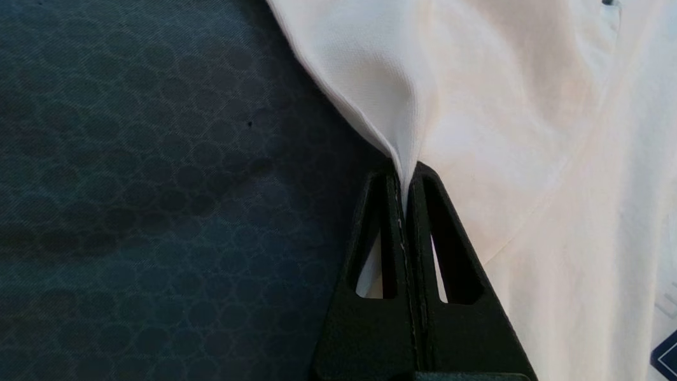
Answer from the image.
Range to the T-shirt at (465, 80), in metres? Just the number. 0.147
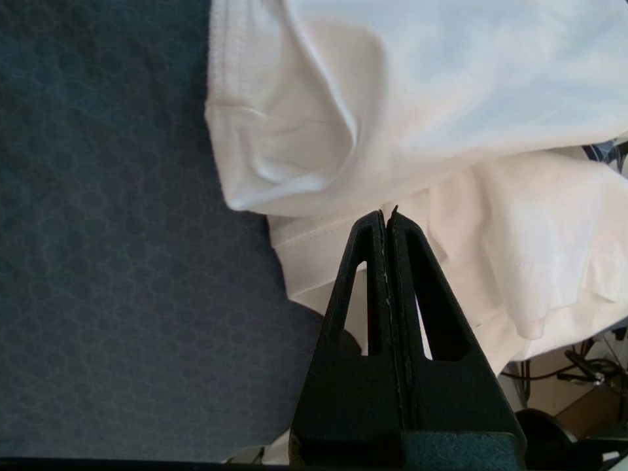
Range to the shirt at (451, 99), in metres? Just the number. 0.139
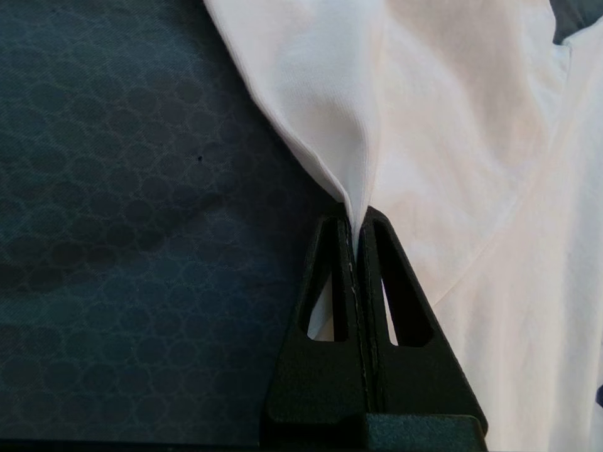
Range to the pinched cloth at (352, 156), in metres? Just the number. 0.122
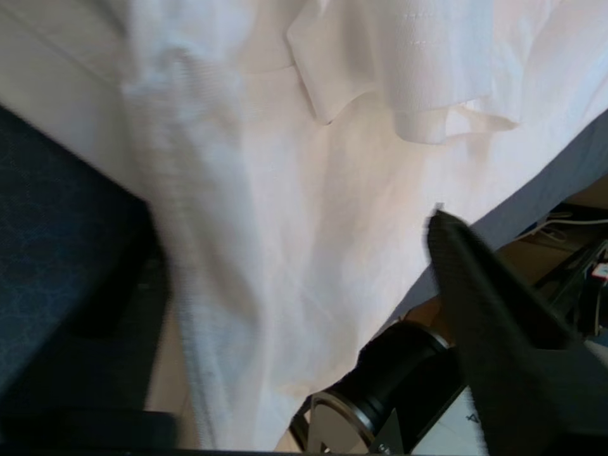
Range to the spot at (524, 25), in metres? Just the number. 0.202
